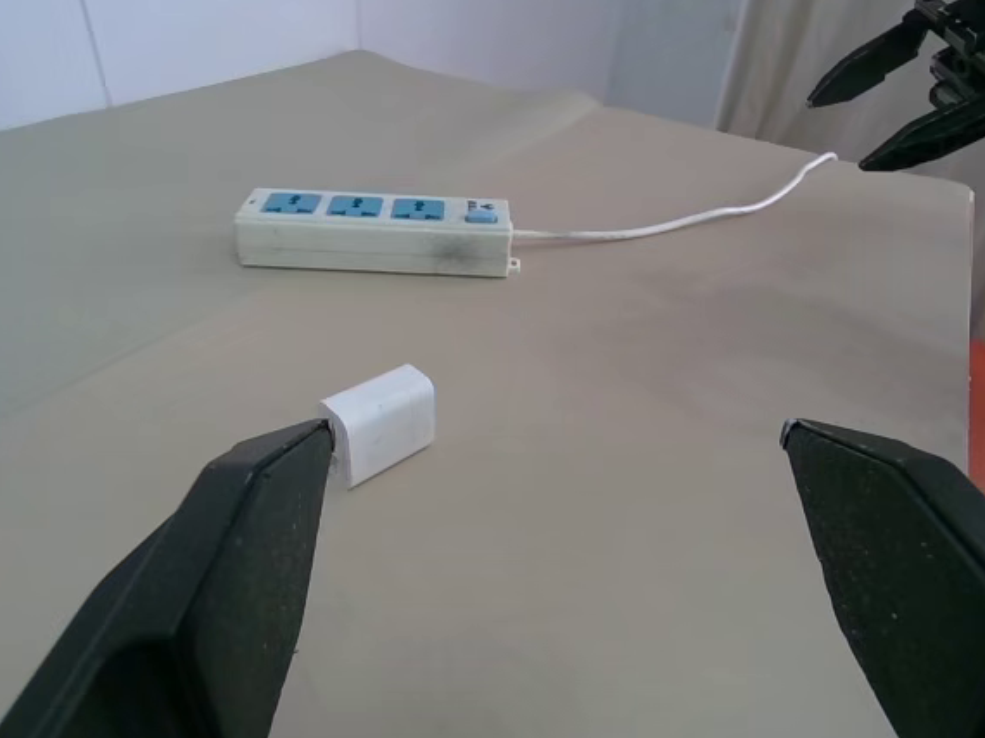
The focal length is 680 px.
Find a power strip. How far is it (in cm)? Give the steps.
Pixel: (287, 227)
Edges: (235, 226), (509, 238)
Apparent span = √((509 - 235)² + (238 - 226)²) = 274 px
Real span ≈ 17.0 cm
Distance from the camera = focal length · real span / apparent span = 680 · 17.0 / 274 = 42.2 cm
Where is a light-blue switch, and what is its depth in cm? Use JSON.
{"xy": [344, 204], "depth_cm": 43.5}
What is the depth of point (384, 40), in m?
0.966
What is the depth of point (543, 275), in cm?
44.4
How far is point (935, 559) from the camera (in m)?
0.068
